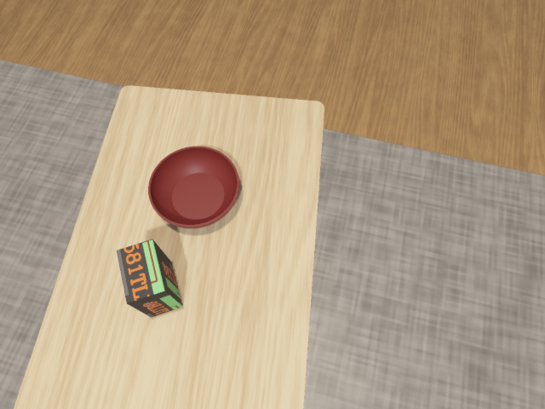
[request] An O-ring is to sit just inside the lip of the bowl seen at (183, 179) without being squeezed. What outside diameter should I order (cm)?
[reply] 10.0
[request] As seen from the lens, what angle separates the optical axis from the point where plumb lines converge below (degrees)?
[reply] 24
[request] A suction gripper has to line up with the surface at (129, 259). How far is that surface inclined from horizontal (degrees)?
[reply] 0
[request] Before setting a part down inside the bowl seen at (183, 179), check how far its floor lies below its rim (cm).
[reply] 2.9
